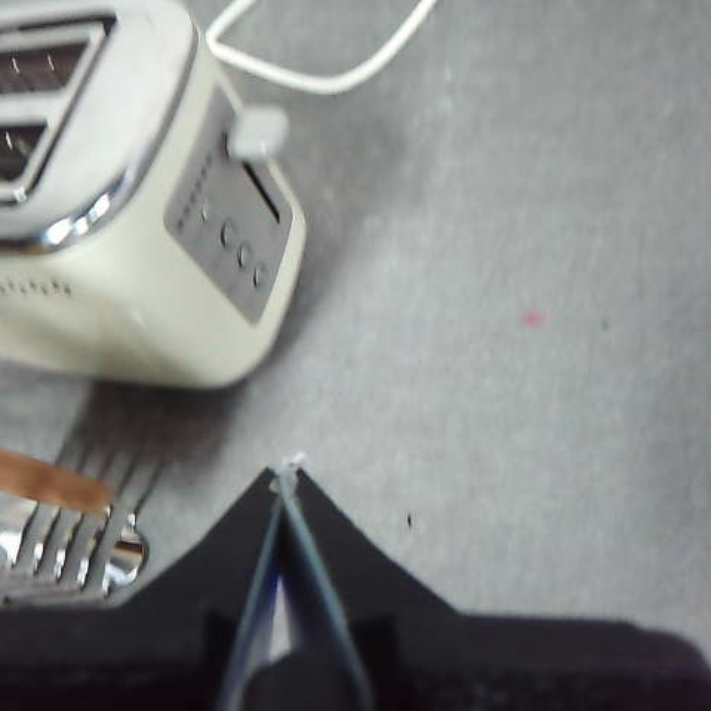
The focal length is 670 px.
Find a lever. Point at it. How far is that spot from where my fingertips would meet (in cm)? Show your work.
Where the fingertips would meet: pixel (290, 481), depth: about 13.4 cm
Lever: pixel (258, 134), depth: about 32.3 cm
Forward = object depth - fingertip depth = 32.3 - 13.4 = 18.9 cm
Right of the fingertips: about -1.6 cm
Down from the fingertips: about -13.2 cm
Straight-line distance = sqrt(forward^2 + right^2 + down^2) = sqrt(18.9^2 + (-1.6)^2 + (-13.2)^2) = 23.1 cm
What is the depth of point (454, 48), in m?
0.48
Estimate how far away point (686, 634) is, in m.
0.30
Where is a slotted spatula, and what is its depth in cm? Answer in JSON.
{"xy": [65, 541], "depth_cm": 42.5}
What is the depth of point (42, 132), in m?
0.32
